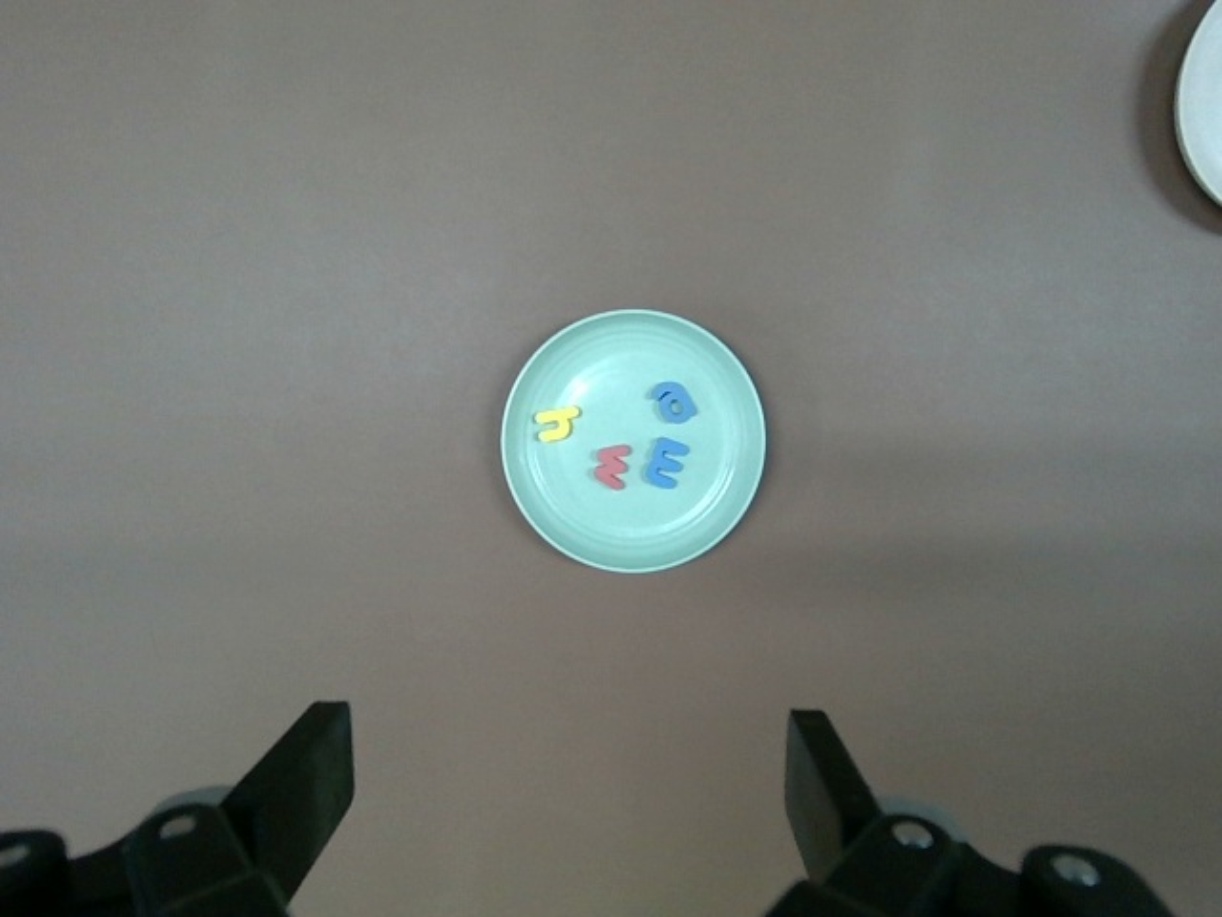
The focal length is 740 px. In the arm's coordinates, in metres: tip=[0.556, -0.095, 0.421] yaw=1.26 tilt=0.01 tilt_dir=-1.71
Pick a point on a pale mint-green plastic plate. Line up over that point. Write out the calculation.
Pale mint-green plastic plate: pixel (638, 520)
Where the gripper would land: (611, 496)
Error right in the image ≈ 0.021 m
Error up in the image ≈ -0.020 m
Image right, in the arm's axes = (cos(yaw), sin(yaw)) = (cos(1.26), sin(1.26)) = (0.306, 0.952)
Image up, in the arm's axes = (-sin(yaw), cos(yaw)) = (-0.952, 0.306)
Move = error right × image right + error up × image up = 0.021 × (0.306, 0.952) + (-0.020) × (-0.952, 0.306) = (0.025, 0.014) m
New position = tip + move = (0.556, -0.095) + (0.025, 0.014) = (0.581, -0.081) m
Length of the move = √(0.025² + 0.014²) = 0.029 m
Already lined up (within 0.02 m)? 0.029 ≥ 0.02, so no
